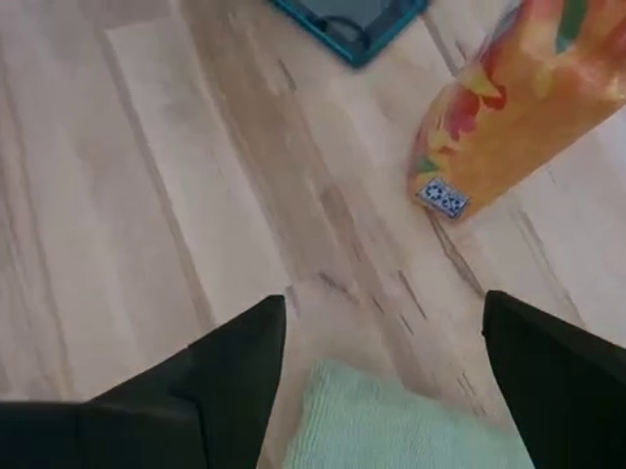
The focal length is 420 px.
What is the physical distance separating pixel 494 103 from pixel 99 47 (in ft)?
0.834

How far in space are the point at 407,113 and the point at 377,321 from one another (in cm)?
14.8

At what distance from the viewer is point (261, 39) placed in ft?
0.993

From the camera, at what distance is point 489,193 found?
237mm

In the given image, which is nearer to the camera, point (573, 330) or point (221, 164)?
point (573, 330)

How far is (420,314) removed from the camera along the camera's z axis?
0.262 meters

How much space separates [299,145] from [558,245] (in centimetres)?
19.4

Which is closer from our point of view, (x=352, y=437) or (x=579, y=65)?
(x=579, y=65)

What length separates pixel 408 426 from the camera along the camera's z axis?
8.94 inches

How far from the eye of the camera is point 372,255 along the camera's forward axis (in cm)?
26.9

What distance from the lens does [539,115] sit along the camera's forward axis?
16.9cm

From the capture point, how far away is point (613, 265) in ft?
0.932

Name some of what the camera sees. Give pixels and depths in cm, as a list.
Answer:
- microfiber cloth (394,424): 23.0 cm

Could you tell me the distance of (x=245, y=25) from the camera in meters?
0.304

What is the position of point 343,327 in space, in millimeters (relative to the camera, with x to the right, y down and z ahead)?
(19, 57, 256)

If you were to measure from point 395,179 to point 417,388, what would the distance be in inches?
5.35

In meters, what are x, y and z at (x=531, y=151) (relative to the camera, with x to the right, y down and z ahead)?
(0.104, -0.039, 0.193)

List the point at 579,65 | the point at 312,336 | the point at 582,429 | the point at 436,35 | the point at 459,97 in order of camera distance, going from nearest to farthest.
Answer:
the point at 582,429 → the point at 579,65 → the point at 459,97 → the point at 312,336 → the point at 436,35
